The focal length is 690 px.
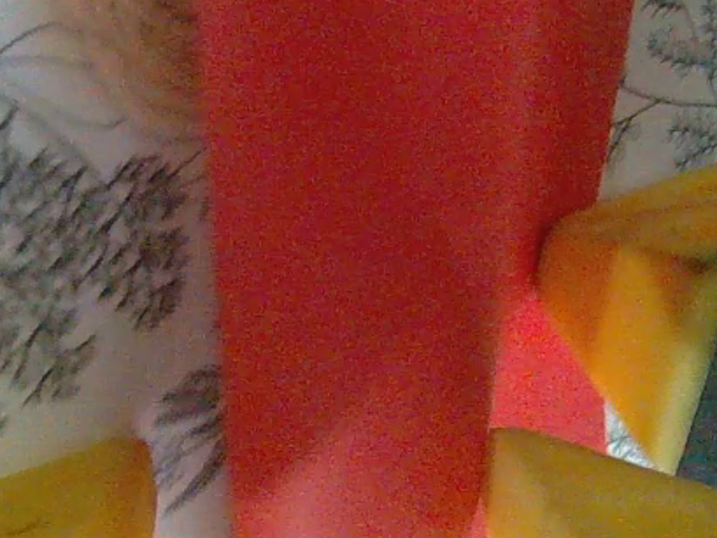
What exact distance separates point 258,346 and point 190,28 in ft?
0.147

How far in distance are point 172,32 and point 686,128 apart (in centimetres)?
11.1

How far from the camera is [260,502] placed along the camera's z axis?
109 millimetres

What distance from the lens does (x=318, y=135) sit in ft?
0.299

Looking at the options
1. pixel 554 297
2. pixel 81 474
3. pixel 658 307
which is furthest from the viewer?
pixel 554 297

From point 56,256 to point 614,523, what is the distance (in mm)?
69

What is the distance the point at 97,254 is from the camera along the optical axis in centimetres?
8.3

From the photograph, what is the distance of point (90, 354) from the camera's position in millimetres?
87

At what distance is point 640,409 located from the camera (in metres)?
0.107

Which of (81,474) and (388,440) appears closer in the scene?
(81,474)

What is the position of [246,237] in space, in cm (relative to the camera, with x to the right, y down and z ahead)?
(-1.5, -0.4, 9.3)

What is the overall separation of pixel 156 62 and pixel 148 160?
12 millimetres

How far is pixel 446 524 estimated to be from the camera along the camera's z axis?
12.6 centimetres

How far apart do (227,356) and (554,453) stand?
45 mm

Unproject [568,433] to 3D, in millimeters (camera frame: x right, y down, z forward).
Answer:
(44, 35, 151)

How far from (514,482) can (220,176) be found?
5.3cm

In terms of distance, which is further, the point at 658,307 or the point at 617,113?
the point at 617,113

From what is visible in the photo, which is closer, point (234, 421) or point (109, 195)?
point (109, 195)

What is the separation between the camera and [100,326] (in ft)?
0.285

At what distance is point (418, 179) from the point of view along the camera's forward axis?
0.328ft

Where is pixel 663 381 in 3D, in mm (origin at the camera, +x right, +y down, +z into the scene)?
(43, 16, 102)

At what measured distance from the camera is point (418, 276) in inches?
4.17

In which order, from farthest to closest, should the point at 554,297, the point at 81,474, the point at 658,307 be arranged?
the point at 554,297, the point at 658,307, the point at 81,474
